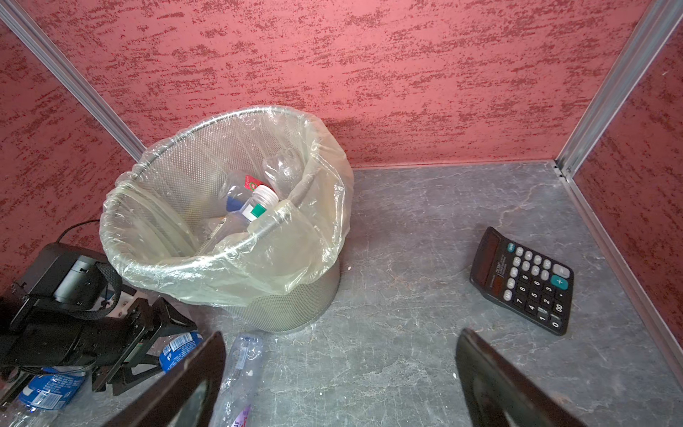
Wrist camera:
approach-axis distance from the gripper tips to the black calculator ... 25 cm
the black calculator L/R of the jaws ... Right
